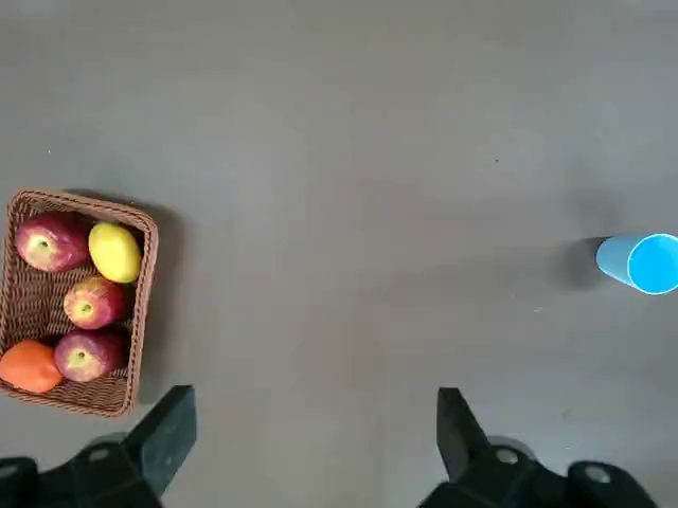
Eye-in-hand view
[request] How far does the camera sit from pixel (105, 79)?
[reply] 55.6 centimetres
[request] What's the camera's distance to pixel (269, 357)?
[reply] 61.5 centimetres
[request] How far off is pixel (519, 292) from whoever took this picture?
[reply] 59.7 centimetres
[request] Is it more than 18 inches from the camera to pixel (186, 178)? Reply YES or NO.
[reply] YES
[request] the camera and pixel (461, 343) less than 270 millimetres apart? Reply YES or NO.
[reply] NO
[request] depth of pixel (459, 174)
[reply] 57.2 centimetres
